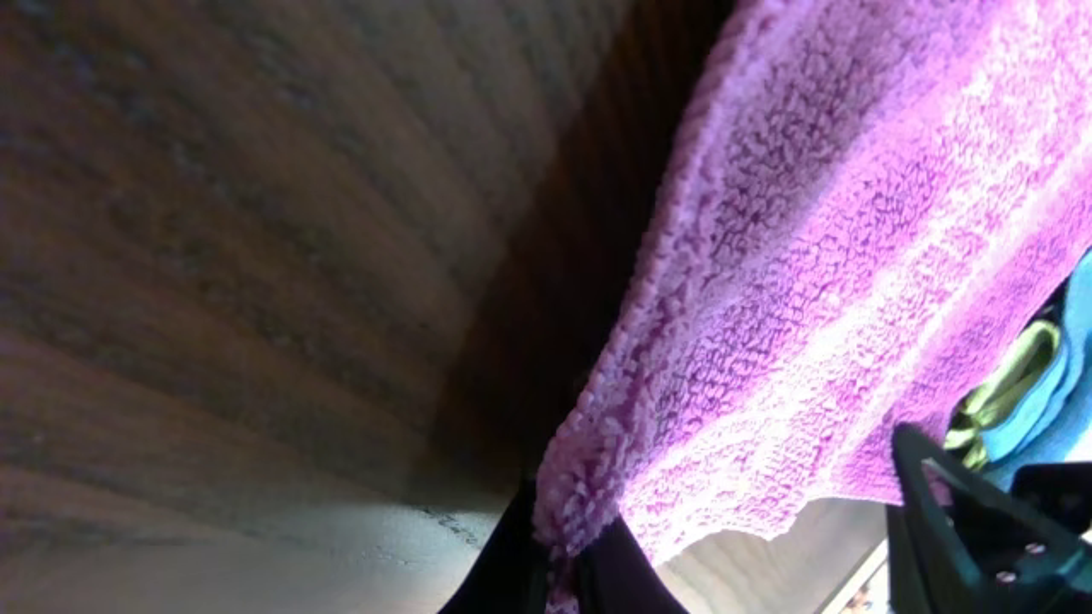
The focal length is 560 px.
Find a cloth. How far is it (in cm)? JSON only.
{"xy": [1002, 406], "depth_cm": 48.3}
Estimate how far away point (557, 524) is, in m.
0.07
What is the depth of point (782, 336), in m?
0.12
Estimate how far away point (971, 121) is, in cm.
12.3
